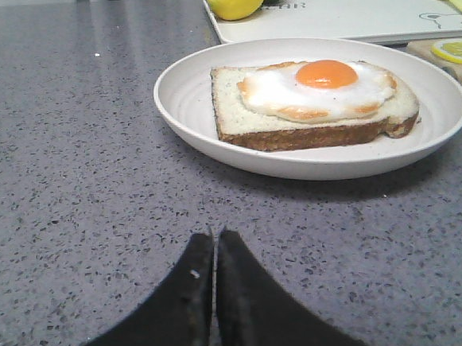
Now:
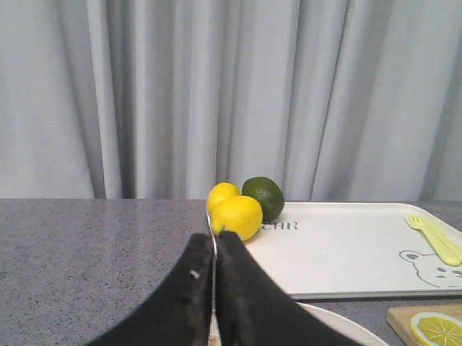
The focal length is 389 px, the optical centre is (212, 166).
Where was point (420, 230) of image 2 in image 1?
out of view
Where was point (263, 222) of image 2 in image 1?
[266, 4]
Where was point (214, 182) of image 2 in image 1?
out of view
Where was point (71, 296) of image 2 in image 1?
[59, 64]
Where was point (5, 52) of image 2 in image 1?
out of view
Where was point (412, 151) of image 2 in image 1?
out of view
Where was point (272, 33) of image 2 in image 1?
out of view
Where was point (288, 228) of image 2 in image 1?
[295, 7]
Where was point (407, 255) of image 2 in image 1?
[428, 16]
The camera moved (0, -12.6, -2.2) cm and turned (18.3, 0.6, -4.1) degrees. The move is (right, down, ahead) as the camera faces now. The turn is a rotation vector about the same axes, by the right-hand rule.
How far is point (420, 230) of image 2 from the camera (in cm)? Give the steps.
In image 1: out of view, so can't triangulate
Depth: about 60.9 cm
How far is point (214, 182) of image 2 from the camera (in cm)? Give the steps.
In image 1: out of view, so can't triangulate
Depth: about 73.2 cm
